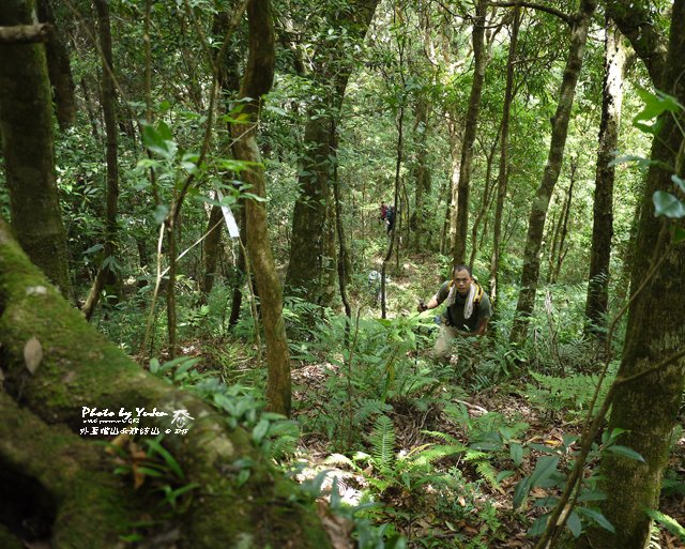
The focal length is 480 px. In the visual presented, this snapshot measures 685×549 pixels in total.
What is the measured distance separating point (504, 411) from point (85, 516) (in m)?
5.13

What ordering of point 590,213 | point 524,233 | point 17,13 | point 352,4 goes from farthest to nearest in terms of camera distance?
point 524,233 → point 590,213 → point 352,4 → point 17,13

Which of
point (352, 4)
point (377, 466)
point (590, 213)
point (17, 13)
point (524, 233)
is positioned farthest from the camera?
point (524, 233)

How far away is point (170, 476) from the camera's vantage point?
4.48 feet

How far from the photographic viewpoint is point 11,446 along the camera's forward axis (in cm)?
140

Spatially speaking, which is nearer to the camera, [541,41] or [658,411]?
[658,411]

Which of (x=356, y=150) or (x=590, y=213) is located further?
(x=590, y=213)

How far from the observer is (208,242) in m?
7.61

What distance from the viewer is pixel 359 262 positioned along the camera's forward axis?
18.9 meters

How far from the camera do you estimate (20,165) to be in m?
2.62

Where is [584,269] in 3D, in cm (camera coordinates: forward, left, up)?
(2109, -1071, 24)

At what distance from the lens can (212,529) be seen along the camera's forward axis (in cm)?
125

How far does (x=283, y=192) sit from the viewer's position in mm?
11102

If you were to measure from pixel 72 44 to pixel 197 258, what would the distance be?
760 cm

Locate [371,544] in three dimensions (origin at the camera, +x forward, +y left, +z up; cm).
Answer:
(139, -9, -79)

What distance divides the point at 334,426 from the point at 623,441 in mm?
2527

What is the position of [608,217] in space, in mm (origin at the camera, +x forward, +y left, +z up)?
(8695, -4843, 1033)

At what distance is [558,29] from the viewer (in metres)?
8.56

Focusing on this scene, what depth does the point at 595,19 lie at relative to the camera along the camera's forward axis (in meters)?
7.60

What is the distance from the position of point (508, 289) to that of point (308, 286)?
6.60 meters

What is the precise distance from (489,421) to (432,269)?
51.8 feet

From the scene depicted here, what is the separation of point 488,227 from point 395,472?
63.9 ft

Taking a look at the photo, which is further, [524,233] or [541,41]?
[524,233]
